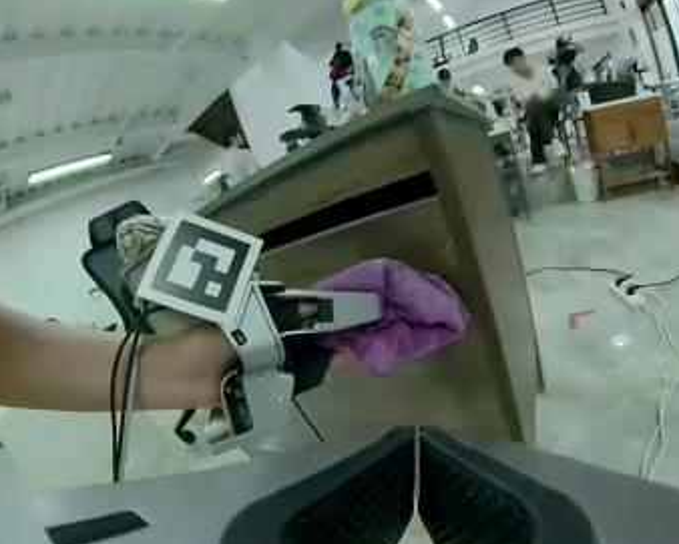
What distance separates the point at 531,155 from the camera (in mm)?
2330

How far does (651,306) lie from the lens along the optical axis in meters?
0.71

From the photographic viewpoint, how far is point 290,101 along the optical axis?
3.36 metres

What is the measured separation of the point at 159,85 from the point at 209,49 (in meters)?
0.91

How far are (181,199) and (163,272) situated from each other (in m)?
6.10

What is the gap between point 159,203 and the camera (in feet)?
16.92

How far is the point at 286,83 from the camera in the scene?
3.29 metres

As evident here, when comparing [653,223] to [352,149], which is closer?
[352,149]

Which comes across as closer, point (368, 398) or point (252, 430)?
point (252, 430)

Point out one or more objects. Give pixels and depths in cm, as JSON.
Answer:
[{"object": "power strip", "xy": [639, 292], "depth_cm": 79.5}, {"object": "cloth", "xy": [398, 316], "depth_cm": 28.3}, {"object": "bottle", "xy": [378, 39], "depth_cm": 30.4}]

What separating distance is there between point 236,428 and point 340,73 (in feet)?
2.40

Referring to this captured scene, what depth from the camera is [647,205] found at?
1.38 meters

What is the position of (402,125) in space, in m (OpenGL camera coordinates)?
(0.050, 0.127, -0.244)

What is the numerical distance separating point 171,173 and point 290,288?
6068 millimetres

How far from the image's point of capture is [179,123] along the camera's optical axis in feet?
14.37

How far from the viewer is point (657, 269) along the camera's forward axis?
2.763 ft

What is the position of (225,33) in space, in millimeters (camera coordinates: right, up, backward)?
(-1380, 2602, -2924)

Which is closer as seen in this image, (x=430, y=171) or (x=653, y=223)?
(x=430, y=171)
